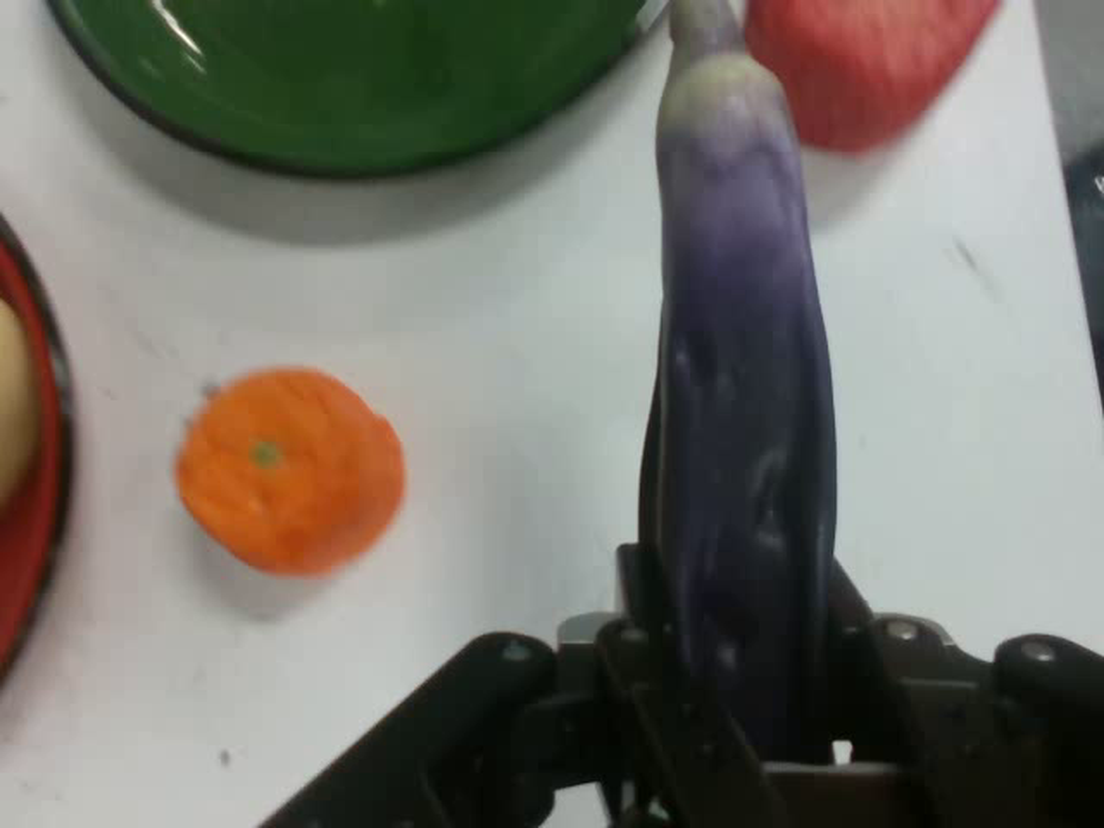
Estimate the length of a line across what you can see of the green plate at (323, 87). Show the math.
Real span: about 14.2 cm
Edges: (109, 87), (583, 87)
Span in pixels = 583 - 109 = 474 px
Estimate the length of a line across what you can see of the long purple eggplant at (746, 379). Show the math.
Real span: about 2.5 cm
Edges: (658, 376), (830, 382)
Span in pixels = sqrt((830 - 658)^2 + (382 - 376)^2) = 172 px
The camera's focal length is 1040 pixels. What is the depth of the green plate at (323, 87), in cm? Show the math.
Depth = focal length * real span / span in pixels = 1040 * 14.2 / 474 = 31.2 cm
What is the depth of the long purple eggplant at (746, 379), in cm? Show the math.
Depth = focal length * real span / span in pixels = 1040 * 2.5 / 172 = 15.1 cm
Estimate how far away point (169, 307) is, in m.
0.340
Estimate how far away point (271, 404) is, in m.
0.285
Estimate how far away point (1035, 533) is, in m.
0.318
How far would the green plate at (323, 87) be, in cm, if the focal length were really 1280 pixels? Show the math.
Depth = focal length * real span / span in pixels = 1280 * 14.2 / 474 = 38.3 cm
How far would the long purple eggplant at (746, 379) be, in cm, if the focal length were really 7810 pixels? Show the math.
Depth = focal length * real span / span in pixels = 7810 * 2.5 / 172 = 113.5 cm
